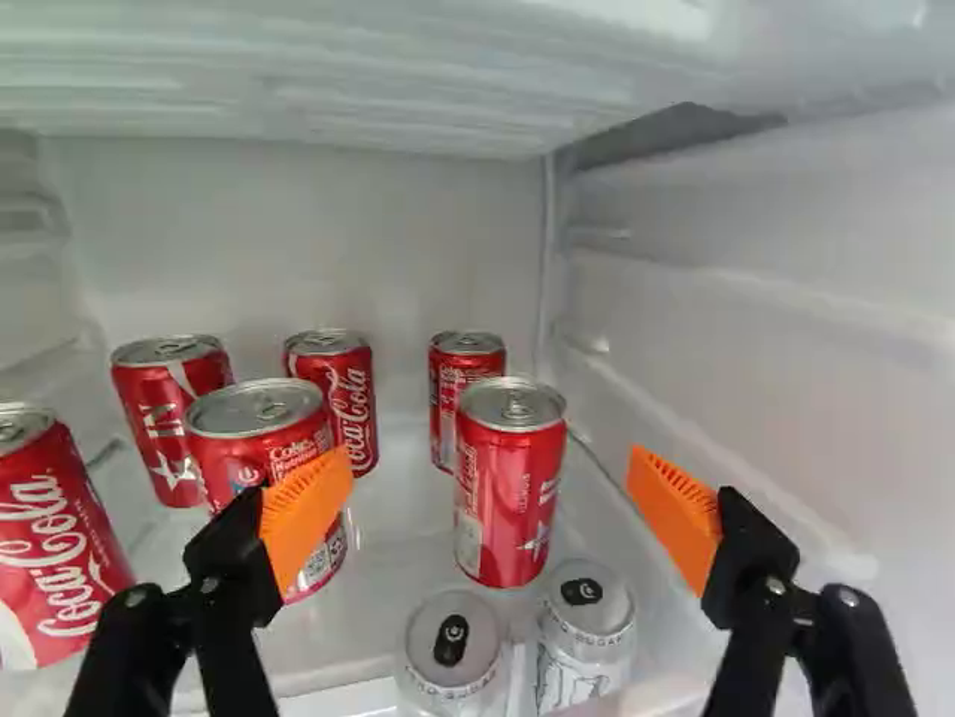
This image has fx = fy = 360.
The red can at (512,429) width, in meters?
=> 0.049
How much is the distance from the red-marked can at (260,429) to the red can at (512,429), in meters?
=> 0.104
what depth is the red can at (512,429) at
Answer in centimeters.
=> 15.8
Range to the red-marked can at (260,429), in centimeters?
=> 14.3
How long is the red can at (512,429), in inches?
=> 4.4
